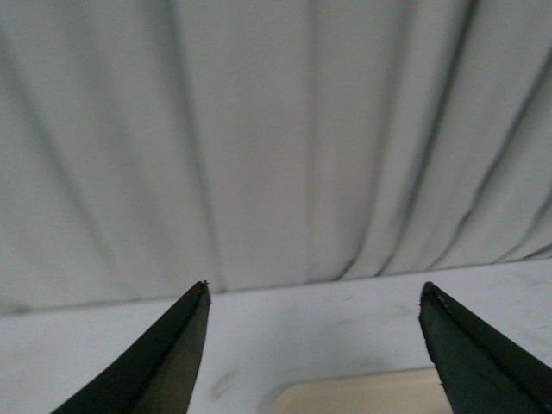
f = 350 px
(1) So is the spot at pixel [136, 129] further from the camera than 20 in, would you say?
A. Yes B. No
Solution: B
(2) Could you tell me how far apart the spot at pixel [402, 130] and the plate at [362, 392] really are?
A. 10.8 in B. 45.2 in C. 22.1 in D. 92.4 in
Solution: A
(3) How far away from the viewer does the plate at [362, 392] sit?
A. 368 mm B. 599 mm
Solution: A
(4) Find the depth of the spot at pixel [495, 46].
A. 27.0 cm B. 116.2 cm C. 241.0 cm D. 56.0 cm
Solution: A
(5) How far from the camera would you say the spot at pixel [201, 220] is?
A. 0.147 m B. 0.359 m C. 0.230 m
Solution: B
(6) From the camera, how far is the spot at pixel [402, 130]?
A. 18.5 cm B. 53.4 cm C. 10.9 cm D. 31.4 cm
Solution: D
